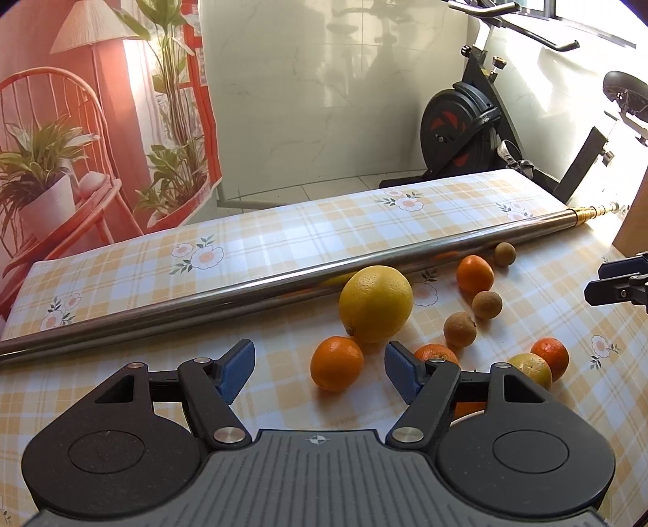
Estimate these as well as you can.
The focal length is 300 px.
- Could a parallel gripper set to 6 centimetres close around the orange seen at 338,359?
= Yes.
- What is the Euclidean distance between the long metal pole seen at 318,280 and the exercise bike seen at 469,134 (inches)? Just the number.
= 42.1
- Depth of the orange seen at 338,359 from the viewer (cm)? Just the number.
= 19.6
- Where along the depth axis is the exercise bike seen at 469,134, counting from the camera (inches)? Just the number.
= 38.4
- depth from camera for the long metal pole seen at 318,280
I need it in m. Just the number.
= 0.260
